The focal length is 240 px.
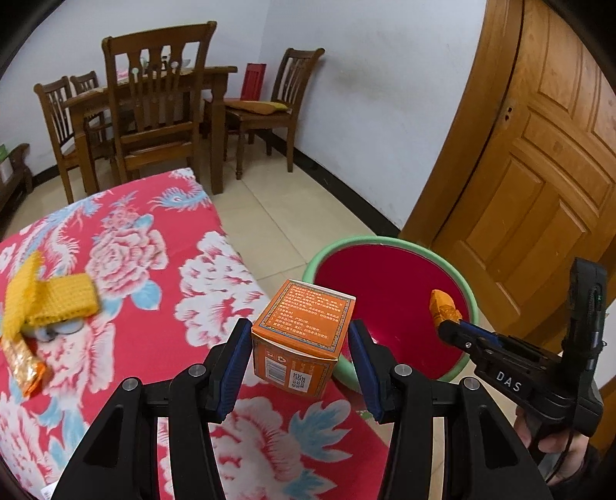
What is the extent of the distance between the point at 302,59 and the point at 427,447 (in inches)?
70.56

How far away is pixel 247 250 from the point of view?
3.432ft

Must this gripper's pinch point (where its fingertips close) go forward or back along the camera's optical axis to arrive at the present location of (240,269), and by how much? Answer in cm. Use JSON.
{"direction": "forward", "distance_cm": 11.3}

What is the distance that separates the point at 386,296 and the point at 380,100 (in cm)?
106.2

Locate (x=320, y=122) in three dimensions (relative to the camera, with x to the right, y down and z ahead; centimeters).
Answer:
(11.2, -93.4, 136.8)

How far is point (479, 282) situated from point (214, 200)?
1550mm

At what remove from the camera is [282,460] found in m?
0.13

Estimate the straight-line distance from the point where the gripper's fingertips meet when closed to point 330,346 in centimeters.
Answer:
2.8

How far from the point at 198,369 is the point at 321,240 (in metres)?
1.12

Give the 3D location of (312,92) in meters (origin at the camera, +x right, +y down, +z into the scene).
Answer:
(0.058, -1.172, 1.320)

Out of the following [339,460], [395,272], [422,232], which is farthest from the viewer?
[422,232]

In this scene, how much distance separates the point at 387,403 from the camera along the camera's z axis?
2.56 inches

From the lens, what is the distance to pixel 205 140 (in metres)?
1.87

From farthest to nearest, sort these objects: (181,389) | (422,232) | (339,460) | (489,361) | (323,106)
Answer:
(323,106)
(422,232)
(339,460)
(489,361)
(181,389)

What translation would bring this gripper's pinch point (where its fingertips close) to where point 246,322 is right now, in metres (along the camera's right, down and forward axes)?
(-0.028, -0.006, -0.018)

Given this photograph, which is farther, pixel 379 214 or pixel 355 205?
pixel 355 205

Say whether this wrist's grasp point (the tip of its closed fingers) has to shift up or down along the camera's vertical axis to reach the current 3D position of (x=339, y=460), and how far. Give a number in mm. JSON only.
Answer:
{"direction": "down", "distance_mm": 113}

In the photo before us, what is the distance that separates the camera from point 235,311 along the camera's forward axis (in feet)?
0.68

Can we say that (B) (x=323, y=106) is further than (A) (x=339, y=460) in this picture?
Yes

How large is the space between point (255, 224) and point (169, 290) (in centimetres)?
99.9

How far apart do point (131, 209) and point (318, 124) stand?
1441 mm

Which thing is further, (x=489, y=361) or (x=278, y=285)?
(x=278, y=285)

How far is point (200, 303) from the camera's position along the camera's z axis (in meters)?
0.20

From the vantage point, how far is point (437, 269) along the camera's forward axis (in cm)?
33.6

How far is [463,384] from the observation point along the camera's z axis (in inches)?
2.43

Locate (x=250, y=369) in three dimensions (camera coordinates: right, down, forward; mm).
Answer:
(-43, 85, 174)

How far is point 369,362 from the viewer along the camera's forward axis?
86 millimetres
